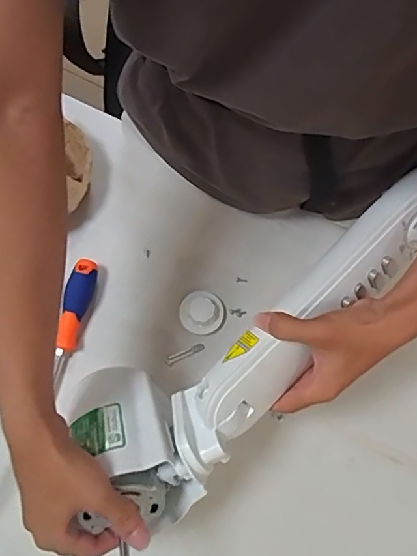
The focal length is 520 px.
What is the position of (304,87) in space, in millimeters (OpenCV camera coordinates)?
(66, -131, 354)

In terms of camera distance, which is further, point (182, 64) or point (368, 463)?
point (368, 463)

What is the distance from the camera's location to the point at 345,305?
468 mm

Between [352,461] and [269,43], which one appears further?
[352,461]

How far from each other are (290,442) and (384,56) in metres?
0.41

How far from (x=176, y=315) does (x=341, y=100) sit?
335mm

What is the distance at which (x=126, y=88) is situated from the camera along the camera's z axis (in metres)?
0.56

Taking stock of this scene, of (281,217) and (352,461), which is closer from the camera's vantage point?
(352,461)

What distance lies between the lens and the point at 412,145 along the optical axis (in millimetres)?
480

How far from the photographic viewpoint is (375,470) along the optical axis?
0.56 m

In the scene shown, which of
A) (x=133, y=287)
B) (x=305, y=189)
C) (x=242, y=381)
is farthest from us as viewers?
(x=133, y=287)

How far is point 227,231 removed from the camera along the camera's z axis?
647 mm

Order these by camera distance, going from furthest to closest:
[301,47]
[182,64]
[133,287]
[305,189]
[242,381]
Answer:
1. [133,287]
2. [305,189]
3. [242,381]
4. [182,64]
5. [301,47]

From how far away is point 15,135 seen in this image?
0.33 m

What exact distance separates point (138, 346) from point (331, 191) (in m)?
0.28

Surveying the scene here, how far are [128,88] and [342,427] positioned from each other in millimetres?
441

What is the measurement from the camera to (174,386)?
0.59m

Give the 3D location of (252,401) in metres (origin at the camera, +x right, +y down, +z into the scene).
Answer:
(0.040, 0.111, 0.467)

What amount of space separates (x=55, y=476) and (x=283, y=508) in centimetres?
27.5

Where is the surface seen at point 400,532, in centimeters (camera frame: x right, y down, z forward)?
(19.9, 26.3, 54.3)

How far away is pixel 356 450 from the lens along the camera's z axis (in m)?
0.57

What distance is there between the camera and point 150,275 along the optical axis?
2.063 ft

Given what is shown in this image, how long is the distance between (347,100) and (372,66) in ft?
0.12
